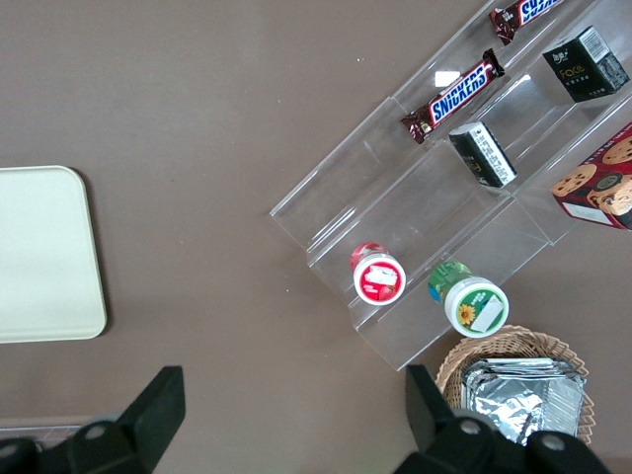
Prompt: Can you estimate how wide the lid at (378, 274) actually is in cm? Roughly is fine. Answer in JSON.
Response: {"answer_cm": 5}

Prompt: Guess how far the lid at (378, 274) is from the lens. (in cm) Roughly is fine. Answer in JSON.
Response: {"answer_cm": 40}

